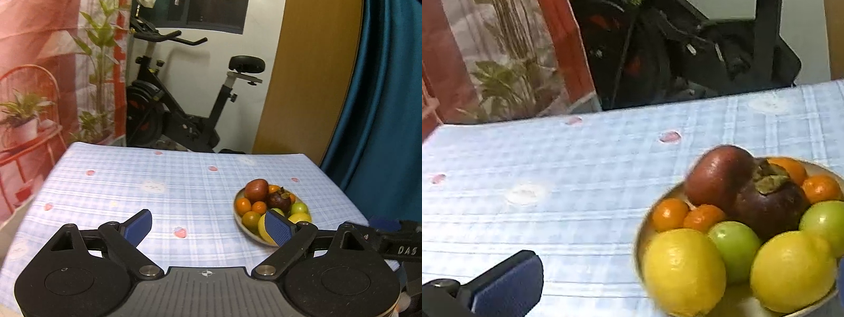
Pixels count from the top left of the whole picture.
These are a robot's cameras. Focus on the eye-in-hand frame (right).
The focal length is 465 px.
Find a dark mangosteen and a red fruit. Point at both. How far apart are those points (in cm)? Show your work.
Dark mangosteen: at (771, 202), depth ≈ 35.3 cm
Red fruit: at (717, 169), depth ≈ 39.8 cm
Gap in the image plane ≈ 4.5 cm
Depth gap = 39.8 - 35.3 = 4.5 cm
Total distance = √(gap in the image plane² + depth gap²) = √(4.5² + 4.5²) = 6.4 cm
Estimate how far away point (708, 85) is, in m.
1.369
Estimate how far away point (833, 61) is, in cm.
74.3
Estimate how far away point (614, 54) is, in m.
1.482
